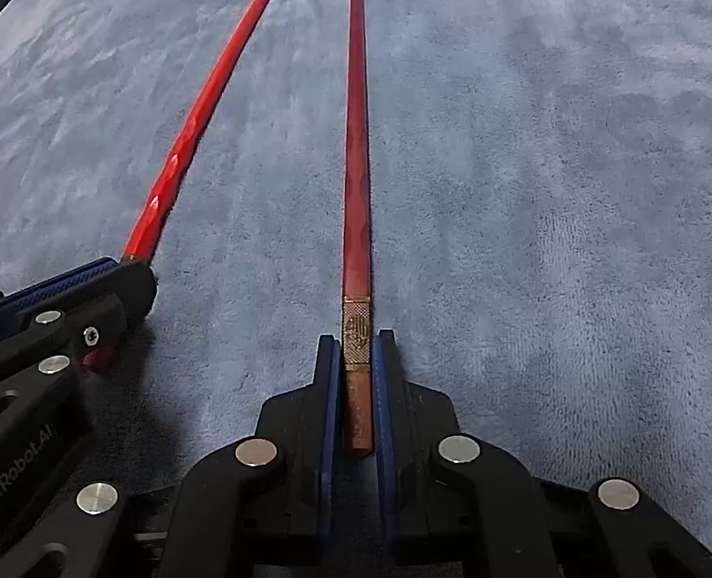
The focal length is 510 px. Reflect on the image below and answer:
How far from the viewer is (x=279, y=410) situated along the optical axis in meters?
0.097

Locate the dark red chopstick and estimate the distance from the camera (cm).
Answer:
(355, 133), 16.4 cm

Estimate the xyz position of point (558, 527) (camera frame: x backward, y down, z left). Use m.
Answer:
(-0.068, 0.037, -0.030)

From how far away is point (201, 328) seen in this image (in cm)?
14.7

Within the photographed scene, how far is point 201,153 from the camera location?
0.587 feet

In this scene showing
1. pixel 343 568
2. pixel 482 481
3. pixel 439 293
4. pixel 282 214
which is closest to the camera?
pixel 482 481

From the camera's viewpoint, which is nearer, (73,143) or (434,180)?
(434,180)

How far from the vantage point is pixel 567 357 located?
11.9 cm

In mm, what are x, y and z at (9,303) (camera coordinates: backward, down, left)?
(-121, 7, 97)

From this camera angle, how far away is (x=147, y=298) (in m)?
0.151

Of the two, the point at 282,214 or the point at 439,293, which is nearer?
the point at 439,293

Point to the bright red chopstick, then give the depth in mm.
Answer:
(221, 74), 193 mm

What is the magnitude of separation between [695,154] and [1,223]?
0.916ft

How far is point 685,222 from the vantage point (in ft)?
0.406

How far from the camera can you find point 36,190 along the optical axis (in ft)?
0.649

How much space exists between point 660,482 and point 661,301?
47 millimetres

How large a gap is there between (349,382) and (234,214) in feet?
0.231

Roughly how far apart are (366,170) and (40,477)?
0.124 metres

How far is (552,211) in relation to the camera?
13.6 centimetres
